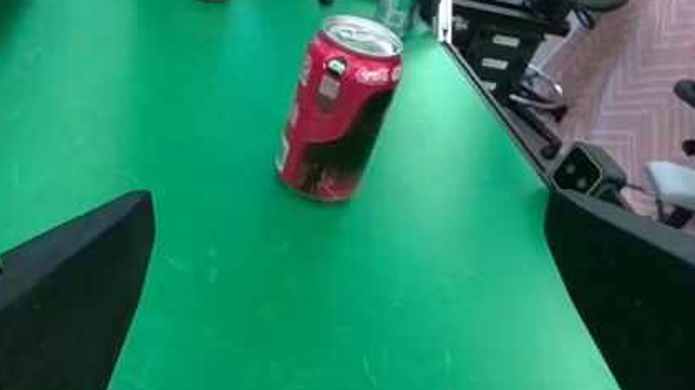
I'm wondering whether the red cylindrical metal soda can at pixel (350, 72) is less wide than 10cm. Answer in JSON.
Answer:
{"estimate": true}
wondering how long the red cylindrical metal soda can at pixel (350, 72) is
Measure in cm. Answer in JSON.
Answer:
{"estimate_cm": 13.1}
